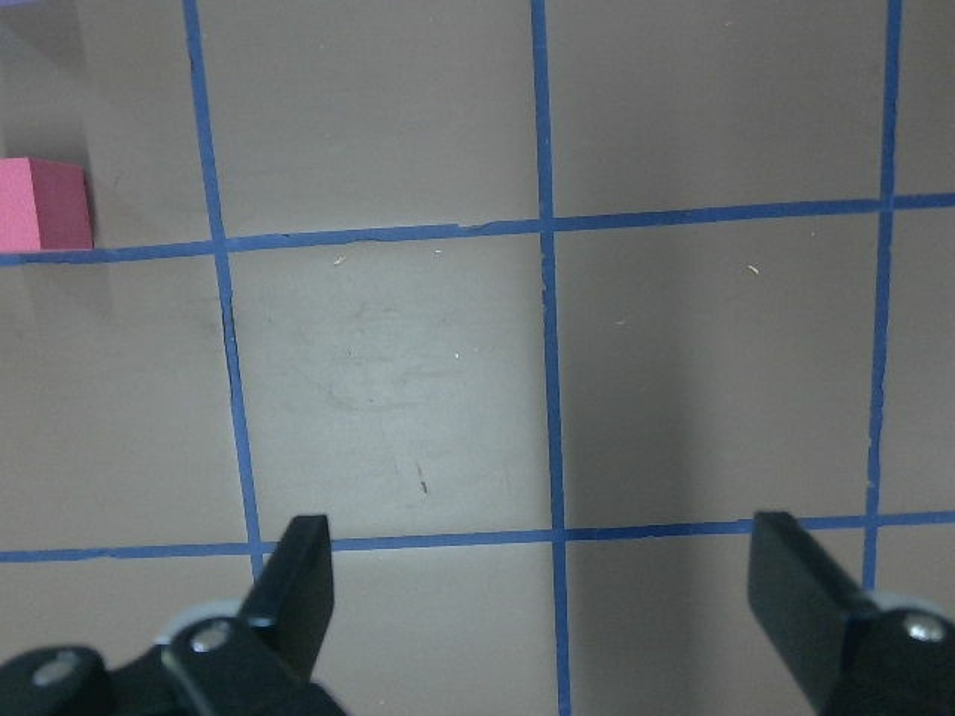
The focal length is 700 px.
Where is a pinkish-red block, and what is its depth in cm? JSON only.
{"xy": [45, 209], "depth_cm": 46.1}
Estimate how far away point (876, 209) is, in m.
0.49
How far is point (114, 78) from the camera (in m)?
0.49
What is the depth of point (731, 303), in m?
0.51
